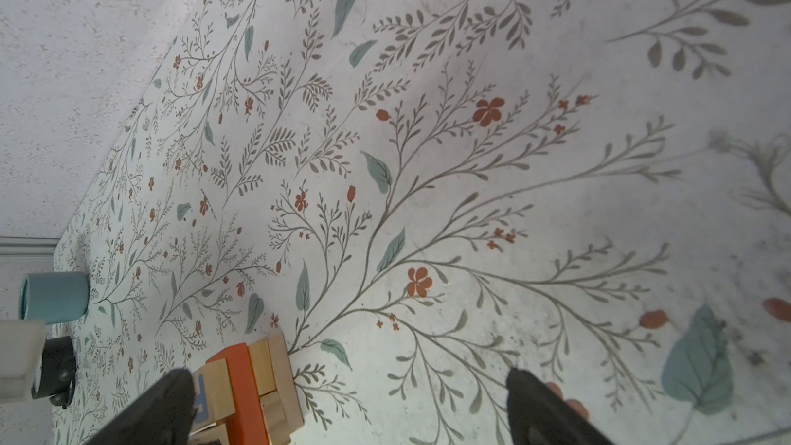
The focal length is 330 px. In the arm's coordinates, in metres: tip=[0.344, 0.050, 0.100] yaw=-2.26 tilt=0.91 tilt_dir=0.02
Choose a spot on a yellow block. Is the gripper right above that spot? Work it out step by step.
Yellow block: pixel (258, 349)
Where the gripper would land: (462, 338)
Error right in the picture ≈ -0.133 m
Error up in the picture ≈ -0.020 m
Picture right, in the arm's axes = (cos(yaw), sin(yaw)) = (cos(-2.26), sin(-2.26)) = (-0.636, -0.772)
Picture up, in the arm's axes = (-sin(yaw), cos(yaw)) = (0.772, -0.636)
Move = error right · picture right + error up · picture up = -0.133 · (-0.636, -0.772) + (-0.020) · (0.772, -0.636) = (0.069, 0.115) m
New position = tip + move = (0.344, 0.050) + (0.069, 0.115) = (0.413, 0.165) m
Distance to move = √(0.069² + 0.115²) = 0.134 m
Lined up (within 0.02 m)? 0.134 ≥ 0.02, so no
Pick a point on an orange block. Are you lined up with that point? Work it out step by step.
Orange block: pixel (245, 424)
Where the gripper would land: (462, 338)
Error right in the picture ≈ -0.117 m
Error up in the picture ≈ -0.054 m
Picture right, in the arm's axes = (cos(yaw), sin(yaw)) = (cos(-2.26), sin(-2.26)) = (-0.636, -0.772)
Picture up, in the arm's axes = (-sin(yaw), cos(yaw)) = (0.772, -0.636)
Move = error right · picture right + error up · picture up = -0.117 · (-0.636, -0.772) + (-0.054) · (0.772, -0.636) = (0.033, 0.125) m
New position = tip + move = (0.344, 0.050) + (0.033, 0.125) = (0.377, 0.175) m
Distance to move = √(0.033² + 0.125²) = 0.129 m
Lined up (within 0.02 m)? 0.129 ≥ 0.02, so no
